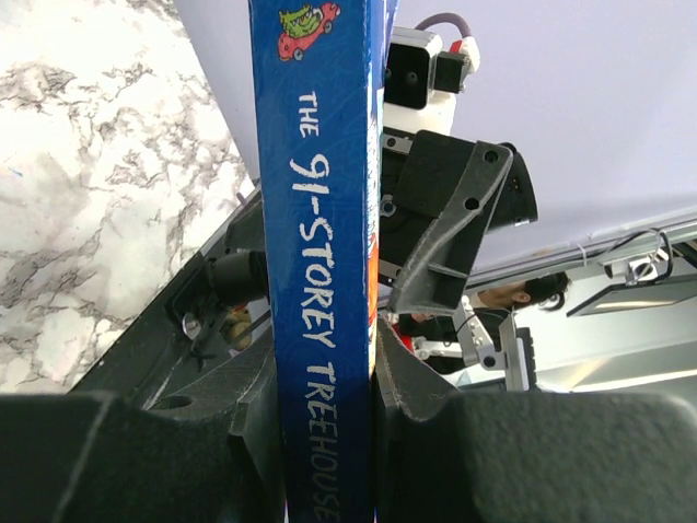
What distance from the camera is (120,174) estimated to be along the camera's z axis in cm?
42.0

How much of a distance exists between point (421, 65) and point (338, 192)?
0.21 meters

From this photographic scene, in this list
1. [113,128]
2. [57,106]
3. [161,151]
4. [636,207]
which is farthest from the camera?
[636,207]

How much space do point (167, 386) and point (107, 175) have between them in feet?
0.68

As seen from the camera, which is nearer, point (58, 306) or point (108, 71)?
point (58, 306)

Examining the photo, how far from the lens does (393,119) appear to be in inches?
11.49

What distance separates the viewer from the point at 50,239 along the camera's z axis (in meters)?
0.32

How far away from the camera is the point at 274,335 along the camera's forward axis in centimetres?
9.7

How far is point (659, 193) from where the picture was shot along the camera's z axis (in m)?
0.72

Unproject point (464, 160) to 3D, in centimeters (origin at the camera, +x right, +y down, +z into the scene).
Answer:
(7.0, -6.1, 25.9)

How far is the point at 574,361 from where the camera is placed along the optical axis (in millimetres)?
2817

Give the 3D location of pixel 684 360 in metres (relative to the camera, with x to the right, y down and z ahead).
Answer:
(2.210, 0.651, 2.758)

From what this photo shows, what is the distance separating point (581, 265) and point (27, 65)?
2.664 ft

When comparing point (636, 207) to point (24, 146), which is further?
point (636, 207)

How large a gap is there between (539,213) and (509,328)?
214mm

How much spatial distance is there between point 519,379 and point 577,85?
46.2 centimetres

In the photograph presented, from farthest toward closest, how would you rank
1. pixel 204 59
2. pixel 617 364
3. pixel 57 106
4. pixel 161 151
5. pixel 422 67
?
1. pixel 617 364
2. pixel 204 59
3. pixel 161 151
4. pixel 57 106
5. pixel 422 67

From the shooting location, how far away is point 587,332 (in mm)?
2755

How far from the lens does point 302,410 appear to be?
10.0 centimetres

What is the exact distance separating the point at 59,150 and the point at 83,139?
0.04 metres

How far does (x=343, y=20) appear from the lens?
0.07 metres

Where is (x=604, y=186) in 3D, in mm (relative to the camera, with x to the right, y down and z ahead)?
(437, -128, 723)

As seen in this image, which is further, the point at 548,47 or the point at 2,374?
the point at 548,47
